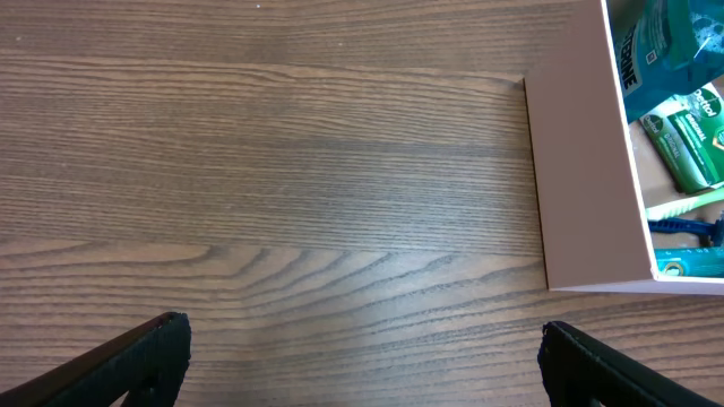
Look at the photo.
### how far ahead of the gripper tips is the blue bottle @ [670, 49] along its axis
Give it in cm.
14.0 cm

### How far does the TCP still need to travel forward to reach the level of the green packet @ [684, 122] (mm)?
213 mm

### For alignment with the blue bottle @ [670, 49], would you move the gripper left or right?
right

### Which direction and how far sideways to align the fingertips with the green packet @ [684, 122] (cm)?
right: 25.1 cm

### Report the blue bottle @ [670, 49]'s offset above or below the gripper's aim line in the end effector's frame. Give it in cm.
up: 6.1 cm

